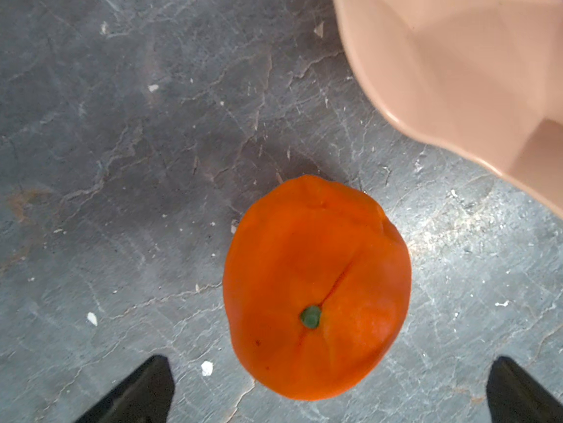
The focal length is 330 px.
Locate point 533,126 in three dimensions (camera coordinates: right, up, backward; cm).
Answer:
(10.3, 3.3, -12.0)

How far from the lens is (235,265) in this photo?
0.116m

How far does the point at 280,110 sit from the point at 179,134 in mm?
47

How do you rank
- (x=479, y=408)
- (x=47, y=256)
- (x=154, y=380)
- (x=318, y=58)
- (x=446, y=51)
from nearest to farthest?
(x=154, y=380) < (x=446, y=51) < (x=318, y=58) < (x=47, y=256) < (x=479, y=408)

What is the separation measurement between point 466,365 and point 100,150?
22.0 cm

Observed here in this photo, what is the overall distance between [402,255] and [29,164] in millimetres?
161

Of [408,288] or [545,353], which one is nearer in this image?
[408,288]

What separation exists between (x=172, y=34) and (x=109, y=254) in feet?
0.323

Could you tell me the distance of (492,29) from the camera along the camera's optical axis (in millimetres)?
129

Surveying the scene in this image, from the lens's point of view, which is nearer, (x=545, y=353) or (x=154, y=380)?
(x=154, y=380)

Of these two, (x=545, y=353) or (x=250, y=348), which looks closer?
(x=250, y=348)

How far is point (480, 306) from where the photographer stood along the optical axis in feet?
0.578

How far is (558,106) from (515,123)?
0.031 m

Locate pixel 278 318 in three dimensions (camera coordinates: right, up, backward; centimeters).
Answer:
(0.0, -3.0, -10.4)

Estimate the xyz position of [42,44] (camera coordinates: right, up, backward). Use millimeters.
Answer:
(-97, 65, -147)

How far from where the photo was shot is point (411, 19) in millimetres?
116

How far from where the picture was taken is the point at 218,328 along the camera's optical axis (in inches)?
7.04

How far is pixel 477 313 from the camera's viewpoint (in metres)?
0.177

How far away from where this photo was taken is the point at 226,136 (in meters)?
0.155

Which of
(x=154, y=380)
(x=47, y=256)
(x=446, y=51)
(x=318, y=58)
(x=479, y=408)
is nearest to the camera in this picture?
(x=154, y=380)

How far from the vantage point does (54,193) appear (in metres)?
0.162

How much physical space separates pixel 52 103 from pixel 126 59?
3.6cm

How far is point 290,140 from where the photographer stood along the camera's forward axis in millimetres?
155
